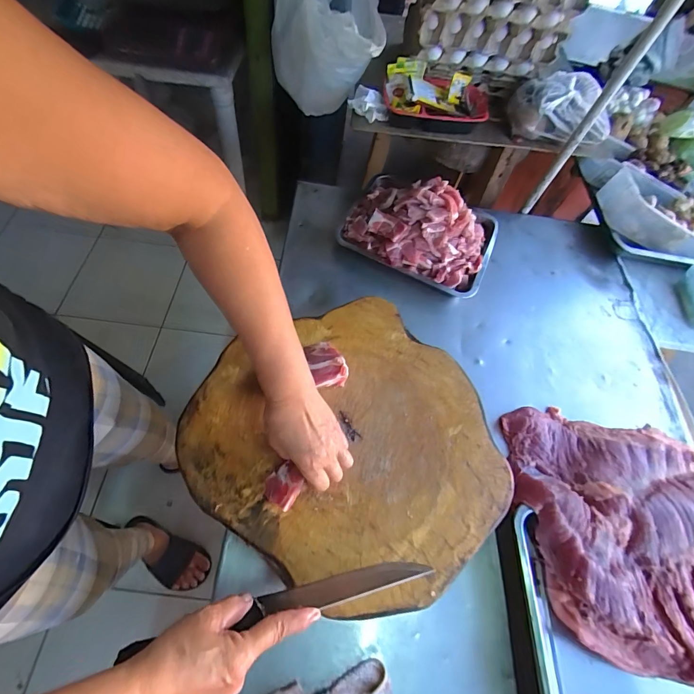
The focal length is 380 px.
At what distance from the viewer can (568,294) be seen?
2.697 feet

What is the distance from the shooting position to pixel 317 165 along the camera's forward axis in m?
1.199

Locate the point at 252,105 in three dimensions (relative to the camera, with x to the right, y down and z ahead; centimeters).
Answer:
(-31.8, -80.7, 119.1)

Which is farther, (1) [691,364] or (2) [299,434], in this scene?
(1) [691,364]

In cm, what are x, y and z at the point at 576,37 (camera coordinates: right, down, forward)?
(65.5, -88.6, 106.6)

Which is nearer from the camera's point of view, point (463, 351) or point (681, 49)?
point (463, 351)

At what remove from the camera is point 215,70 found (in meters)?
0.943

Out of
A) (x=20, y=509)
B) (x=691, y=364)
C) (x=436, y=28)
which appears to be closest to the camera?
(x=20, y=509)

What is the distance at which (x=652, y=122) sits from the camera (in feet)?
3.444

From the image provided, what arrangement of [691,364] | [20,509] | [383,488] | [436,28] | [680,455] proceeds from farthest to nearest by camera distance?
[691,364]
[436,28]
[680,455]
[383,488]
[20,509]

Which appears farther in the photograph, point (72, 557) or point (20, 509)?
point (72, 557)

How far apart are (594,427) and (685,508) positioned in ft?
0.467

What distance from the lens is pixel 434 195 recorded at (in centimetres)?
71.9

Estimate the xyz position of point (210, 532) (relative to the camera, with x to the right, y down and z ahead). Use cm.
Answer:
(-39.5, 52.9, 110.4)

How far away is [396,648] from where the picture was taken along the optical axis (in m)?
0.515

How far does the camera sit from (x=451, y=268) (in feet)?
2.450

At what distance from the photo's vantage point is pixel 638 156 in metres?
0.920

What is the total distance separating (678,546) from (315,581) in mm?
488

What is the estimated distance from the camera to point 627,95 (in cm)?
101.3

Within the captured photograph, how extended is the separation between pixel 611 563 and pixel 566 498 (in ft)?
0.290

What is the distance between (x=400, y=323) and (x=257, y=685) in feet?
1.661

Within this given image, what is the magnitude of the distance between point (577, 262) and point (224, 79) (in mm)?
1003

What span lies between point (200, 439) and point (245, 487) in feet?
0.280
